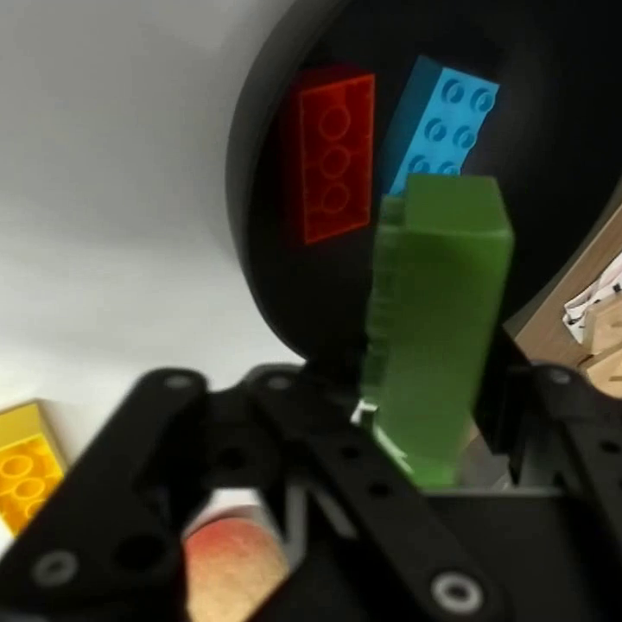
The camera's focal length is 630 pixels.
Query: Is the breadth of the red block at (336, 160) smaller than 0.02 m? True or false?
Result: False.
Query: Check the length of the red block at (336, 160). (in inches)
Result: 2.5 in.
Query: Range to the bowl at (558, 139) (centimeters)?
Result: 25.7 cm.
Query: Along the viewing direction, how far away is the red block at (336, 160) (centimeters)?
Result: 23.7 cm.
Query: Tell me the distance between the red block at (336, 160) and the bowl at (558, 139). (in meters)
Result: 0.095 m.
